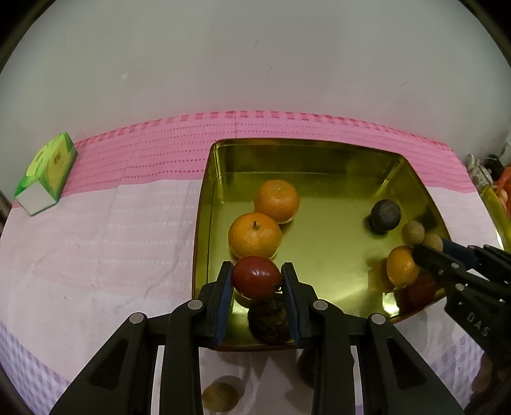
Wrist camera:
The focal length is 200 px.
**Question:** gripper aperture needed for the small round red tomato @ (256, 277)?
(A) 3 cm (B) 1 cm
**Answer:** (A) 3 cm

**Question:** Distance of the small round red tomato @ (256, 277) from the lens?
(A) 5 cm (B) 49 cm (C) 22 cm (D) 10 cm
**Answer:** (D) 10 cm

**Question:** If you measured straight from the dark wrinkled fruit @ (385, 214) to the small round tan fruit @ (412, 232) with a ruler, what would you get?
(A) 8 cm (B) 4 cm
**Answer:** (B) 4 cm

